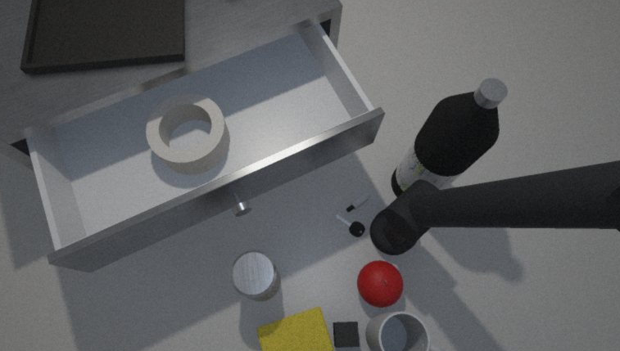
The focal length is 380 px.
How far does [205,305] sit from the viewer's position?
2.058 feet

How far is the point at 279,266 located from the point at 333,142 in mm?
259

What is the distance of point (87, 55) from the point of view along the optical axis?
1.655 feet

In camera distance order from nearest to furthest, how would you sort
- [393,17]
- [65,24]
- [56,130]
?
[65,24] → [56,130] → [393,17]

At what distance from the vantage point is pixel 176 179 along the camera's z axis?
1.850 ft

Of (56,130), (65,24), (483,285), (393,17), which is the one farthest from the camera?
(393,17)

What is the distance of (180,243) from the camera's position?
66.3 cm

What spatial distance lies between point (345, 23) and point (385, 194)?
40.3cm

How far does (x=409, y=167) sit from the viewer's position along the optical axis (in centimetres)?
60.0

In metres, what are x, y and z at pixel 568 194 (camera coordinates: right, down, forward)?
(0.185, 0.014, 0.275)

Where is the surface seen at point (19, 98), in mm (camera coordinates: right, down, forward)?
(-376, -100, 482)

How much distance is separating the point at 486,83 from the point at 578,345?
486 mm

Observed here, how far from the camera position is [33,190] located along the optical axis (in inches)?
27.20

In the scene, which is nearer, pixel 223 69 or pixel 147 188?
pixel 147 188

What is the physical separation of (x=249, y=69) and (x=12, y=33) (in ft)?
1.095

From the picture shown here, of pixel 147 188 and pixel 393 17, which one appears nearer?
pixel 147 188

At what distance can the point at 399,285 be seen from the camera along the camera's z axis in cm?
58.9

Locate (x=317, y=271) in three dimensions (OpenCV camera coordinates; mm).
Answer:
(12, 165, 652)

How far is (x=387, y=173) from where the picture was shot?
2.360ft

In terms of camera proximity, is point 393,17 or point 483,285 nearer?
point 483,285

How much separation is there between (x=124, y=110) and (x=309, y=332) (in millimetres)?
458

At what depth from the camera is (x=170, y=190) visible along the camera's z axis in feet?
1.830

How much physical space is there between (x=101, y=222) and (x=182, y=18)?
311 millimetres
